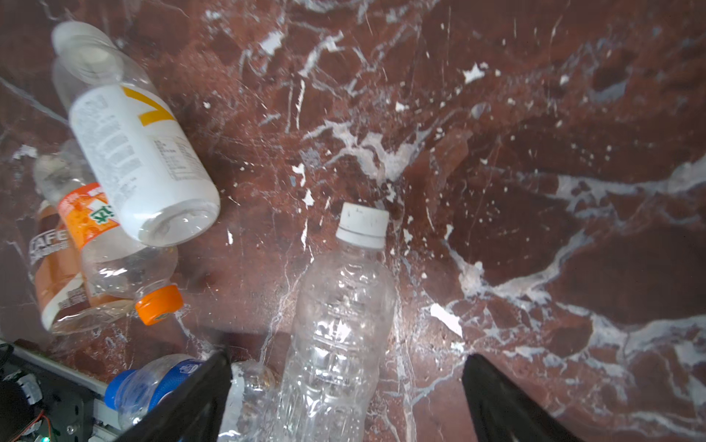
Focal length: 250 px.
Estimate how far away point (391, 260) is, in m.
0.186
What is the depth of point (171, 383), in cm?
19.1
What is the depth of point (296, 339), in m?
0.148
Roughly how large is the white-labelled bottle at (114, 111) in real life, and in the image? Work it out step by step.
True span ≈ 19.5 cm
Edges: (62, 22), (188, 239)
Apparent span = sqrt((188 - 62)^2 + (239 - 22)^2) = 251 px
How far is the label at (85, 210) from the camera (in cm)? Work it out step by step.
True span ≈ 4.0 cm
Edges: (75, 190), (98, 235)
Apparent span = sqrt((98 - 75)^2 + (235 - 190)^2) = 51 px
Depth = focal length * true span / apparent span = 250 * 4.0 / 51 = 19.6 cm
